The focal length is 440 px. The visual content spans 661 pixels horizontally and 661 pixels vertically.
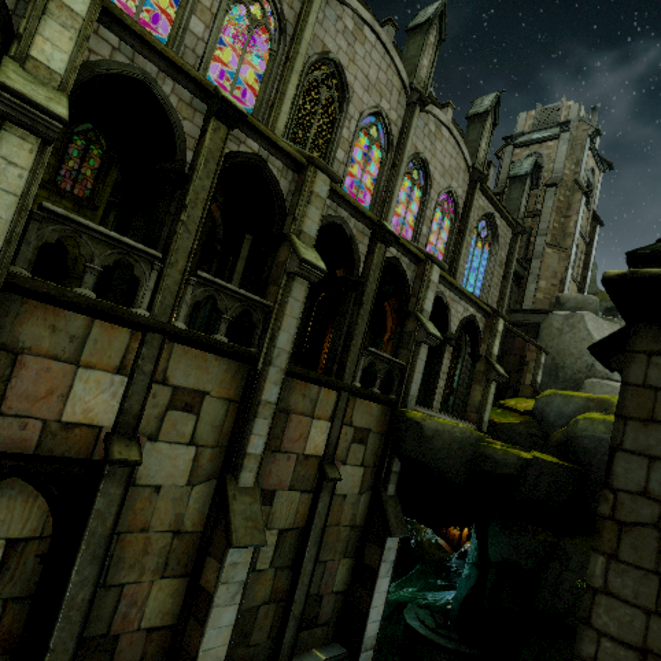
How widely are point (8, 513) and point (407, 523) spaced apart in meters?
32.2

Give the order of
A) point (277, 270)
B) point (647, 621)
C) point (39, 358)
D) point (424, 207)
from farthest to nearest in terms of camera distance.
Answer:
1. point (424, 207)
2. point (277, 270)
3. point (39, 358)
4. point (647, 621)

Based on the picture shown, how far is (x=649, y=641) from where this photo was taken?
10.5 feet

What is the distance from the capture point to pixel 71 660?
8404 mm

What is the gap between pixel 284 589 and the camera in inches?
483

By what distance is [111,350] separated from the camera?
9.06m

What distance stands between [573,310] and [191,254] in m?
24.9

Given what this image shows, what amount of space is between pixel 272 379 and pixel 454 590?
704 inches

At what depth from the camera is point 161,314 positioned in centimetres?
968

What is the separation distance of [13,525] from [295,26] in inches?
638

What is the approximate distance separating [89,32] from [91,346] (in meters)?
5.62

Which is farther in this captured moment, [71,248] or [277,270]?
[71,248]

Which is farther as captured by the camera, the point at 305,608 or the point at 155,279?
the point at 305,608

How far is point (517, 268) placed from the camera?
28986mm

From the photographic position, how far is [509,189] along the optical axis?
28665 mm

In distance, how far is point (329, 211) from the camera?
43.8 ft

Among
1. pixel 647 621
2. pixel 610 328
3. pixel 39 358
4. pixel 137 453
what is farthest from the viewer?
pixel 610 328

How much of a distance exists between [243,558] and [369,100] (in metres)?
17.1

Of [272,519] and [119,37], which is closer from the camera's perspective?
[119,37]

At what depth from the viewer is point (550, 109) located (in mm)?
33590

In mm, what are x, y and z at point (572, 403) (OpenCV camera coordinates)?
(10520, 3197, 18010)

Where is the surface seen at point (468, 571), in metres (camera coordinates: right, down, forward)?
(6.13, 10.70, 18.29)

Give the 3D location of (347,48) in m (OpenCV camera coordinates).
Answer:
(0.73, -10.54, 17.37)
